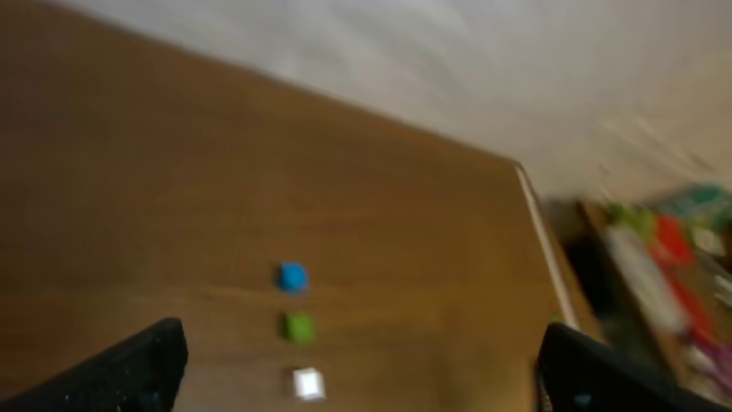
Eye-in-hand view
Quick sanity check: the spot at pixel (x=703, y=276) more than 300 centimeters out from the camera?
no
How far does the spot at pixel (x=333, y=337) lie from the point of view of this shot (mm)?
About 472 millimeters from the camera.
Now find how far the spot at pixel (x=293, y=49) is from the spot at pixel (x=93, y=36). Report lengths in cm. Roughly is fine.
I'd say 28 centimeters.
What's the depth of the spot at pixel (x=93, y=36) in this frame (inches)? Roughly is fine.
That's 19 inches.
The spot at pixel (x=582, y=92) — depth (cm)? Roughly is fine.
Approximately 83 centimeters.
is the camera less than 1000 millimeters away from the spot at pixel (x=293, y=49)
yes
